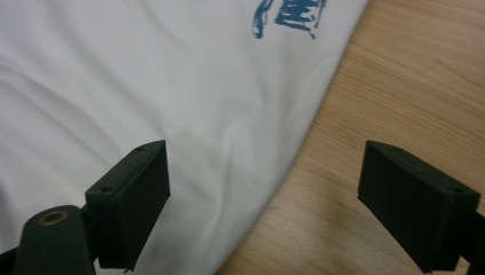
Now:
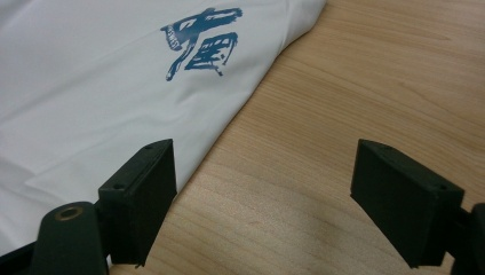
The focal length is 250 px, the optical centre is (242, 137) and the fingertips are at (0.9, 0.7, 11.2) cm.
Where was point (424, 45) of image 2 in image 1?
[466, 18]
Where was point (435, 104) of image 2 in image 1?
[476, 86]
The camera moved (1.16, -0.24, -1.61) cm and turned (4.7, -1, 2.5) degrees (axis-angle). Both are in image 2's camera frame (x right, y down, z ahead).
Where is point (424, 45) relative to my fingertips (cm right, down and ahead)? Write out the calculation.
Same point in image 1: (466, 18)
Lens distortion: small
Without the rotation = (466, 18) rotated by (-4.7, 1, -2.5) degrees = (461, 31)
Disparity in x = 461 − 424 = 37 px
Pixels from centre = 461 − 242 = 219 px
Depth = (focal length × move right − pixels from centre × move ahead) / disparity = (250 × 1.16 − 219 × (-1.61)) / 37 = (290 − (-352.59)) / 37 = 642.59 / 37 = 17.4 cm
Right of the camera ≈ 12.9 cm
Down from the camera ≈ -6.5 cm
Offset = (right, down, depth) − fingertips = (12.9, -6.5, 17.4) − (0.9, 0.7, 11.2) = (12.0, -7.2, 6.2) cm
Between the fingers? no
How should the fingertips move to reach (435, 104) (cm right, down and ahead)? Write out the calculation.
Same point in image 1: (476, 86)
Lens distortion: small
Without the rotation = (476, 86) rotated by (-4.7, 1, -2.5) degrees = (479, 96)
Disparity in x = 479 − 435 = 44 px
Pixels from centre = 479 − 242 = 237 px
Depth = (focal length × move right − pixels from centre × move ahead) / disparity = (250 × 1.16 − 237 × (-1.61)) / 44 = (290 − (-381.57)) / 44 = 671.57 / 44 = 15.3 cm
Right of the camera ≈ 12.0 cm
Down from the camera ≈ -2.0 cm
Offset = (right, down, depth) − fingertips = (12.0, -2.0, 15.3) − (0.9, 0.7, 11.2) = (11.1, -2.7, 4.1) cm
Between the fingers? no
